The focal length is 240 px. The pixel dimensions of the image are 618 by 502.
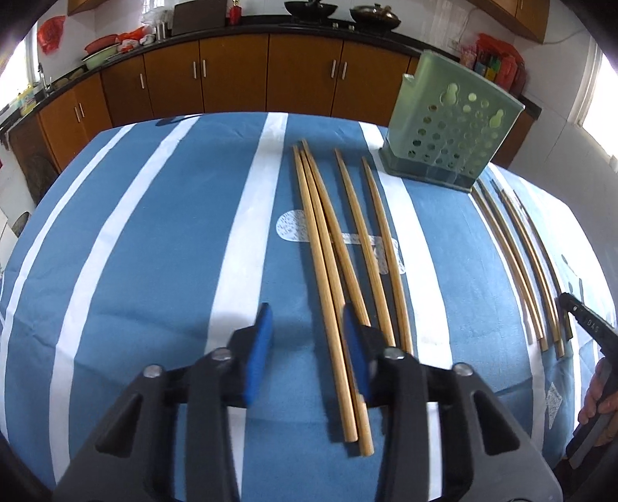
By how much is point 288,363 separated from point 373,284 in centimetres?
7.7

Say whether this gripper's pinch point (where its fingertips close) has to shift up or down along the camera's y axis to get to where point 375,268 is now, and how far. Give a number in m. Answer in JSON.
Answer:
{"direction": "up", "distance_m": 0.024}

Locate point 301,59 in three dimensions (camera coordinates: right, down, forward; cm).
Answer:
(-3.5, -101.0, 94.0)

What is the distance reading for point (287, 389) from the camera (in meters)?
0.115

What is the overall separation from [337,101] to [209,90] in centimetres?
74.7

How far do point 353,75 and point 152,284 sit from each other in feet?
4.472

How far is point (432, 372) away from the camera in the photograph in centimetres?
7.1

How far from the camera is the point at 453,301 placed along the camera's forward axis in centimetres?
15.8

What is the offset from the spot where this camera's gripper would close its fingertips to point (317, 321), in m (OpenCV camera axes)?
(0.006, 0.008, 0.010)

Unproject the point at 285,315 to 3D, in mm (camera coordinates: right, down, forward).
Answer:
(-14, 38, 140)

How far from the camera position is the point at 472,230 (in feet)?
0.689

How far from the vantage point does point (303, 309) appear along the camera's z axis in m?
0.144

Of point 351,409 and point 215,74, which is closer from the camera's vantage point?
point 351,409

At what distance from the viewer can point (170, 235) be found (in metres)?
0.163

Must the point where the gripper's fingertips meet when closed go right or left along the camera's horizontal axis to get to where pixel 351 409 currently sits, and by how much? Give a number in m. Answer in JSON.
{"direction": "right", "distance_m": 0.024}

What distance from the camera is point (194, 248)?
16.0cm

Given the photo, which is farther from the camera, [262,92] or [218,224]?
[262,92]

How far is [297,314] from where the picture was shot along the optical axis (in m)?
0.142

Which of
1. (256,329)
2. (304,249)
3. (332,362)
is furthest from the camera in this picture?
(304,249)

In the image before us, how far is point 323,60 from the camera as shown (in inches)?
37.12

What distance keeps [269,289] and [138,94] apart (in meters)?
1.661

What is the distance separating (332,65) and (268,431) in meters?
1.399

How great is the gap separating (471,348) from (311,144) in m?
0.260

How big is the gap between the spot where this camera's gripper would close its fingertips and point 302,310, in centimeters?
1.4

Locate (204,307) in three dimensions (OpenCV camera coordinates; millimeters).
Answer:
(-65, 34, 136)

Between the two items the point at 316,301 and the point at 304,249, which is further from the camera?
the point at 304,249

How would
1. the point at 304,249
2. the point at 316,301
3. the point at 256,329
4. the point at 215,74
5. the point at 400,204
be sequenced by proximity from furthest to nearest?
the point at 215,74
the point at 400,204
the point at 304,249
the point at 316,301
the point at 256,329
